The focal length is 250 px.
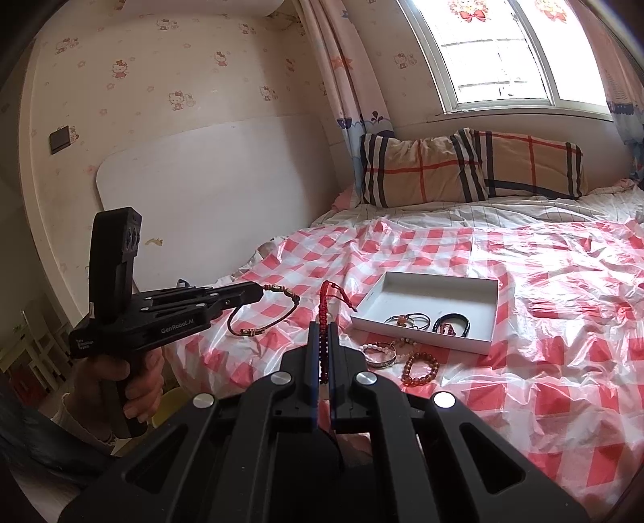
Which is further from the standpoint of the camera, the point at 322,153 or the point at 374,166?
the point at 322,153

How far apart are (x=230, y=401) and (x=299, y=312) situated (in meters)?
0.545

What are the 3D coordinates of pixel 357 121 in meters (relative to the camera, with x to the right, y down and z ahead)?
(0.182, -0.791, 1.138)

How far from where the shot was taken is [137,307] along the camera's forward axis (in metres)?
0.154

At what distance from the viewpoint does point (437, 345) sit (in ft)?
1.312

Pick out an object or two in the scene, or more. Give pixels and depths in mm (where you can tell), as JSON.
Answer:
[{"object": "white board", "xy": [209, 193], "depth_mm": 899}, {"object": "pearl bracelet", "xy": [378, 352]}, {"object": "amber bead bracelet", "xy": [421, 368]}, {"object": "brown cord bracelet", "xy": [262, 314]}]

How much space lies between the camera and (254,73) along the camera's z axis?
98.8cm

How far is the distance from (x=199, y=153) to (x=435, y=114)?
1.158 metres

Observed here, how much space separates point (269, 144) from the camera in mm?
1118

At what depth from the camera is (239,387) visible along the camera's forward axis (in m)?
0.431

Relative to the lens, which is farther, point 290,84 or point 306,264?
point 290,84

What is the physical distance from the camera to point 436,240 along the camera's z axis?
2.622 feet

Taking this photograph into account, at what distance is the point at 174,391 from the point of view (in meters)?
0.724

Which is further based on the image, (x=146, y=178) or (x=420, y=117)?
(x=420, y=117)

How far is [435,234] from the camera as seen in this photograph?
83.3 centimetres

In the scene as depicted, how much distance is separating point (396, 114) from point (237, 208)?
98.6cm

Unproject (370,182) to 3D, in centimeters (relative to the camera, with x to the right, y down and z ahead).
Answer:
(24.2, -44.9, 120.5)

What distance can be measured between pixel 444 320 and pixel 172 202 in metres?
0.937
